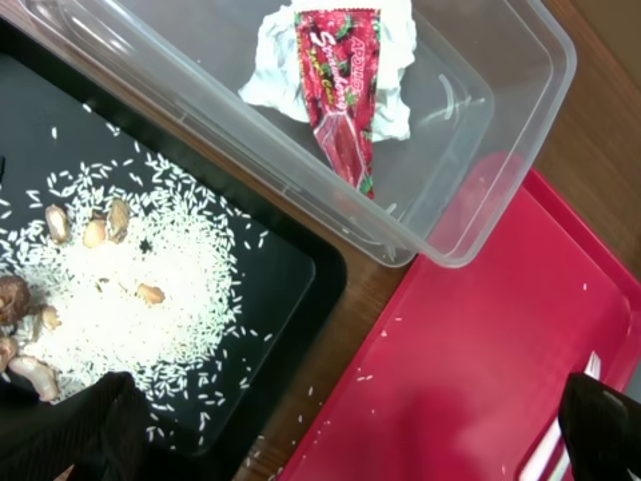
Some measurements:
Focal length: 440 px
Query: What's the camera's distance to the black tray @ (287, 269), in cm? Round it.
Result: ~33 centimetres
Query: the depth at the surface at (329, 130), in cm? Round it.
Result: ~30 centimetres
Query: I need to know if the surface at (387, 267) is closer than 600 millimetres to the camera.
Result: Yes
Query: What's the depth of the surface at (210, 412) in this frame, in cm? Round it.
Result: ~31 centimetres
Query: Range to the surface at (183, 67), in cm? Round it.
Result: ~21 centimetres
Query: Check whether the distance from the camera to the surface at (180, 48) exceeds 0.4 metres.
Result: No
